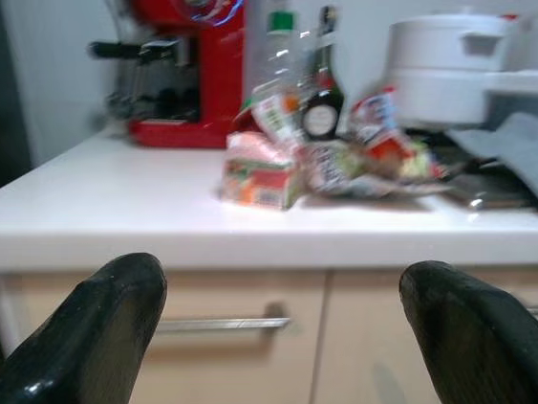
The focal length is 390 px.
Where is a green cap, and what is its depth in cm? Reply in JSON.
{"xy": [280, 19], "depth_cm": 39.9}
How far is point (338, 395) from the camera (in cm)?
41.5
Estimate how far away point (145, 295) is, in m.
0.086
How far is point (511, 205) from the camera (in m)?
0.378
